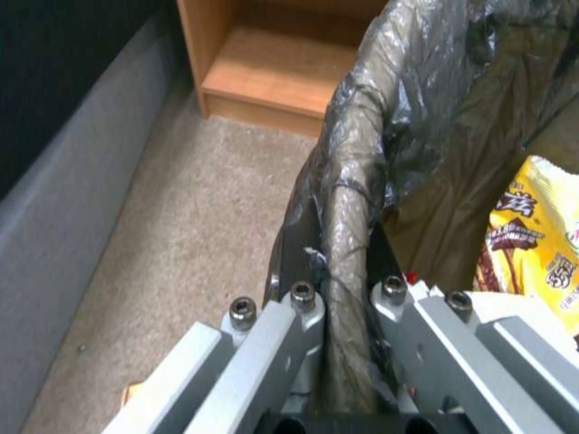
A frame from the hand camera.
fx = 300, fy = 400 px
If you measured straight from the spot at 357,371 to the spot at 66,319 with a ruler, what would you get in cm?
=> I'd say 55.0 cm.
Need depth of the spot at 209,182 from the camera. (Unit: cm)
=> Somewhere near 62.4 cm.
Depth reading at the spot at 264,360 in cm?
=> 7.0 cm.
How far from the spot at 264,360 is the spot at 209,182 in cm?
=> I'd say 58.4 cm.
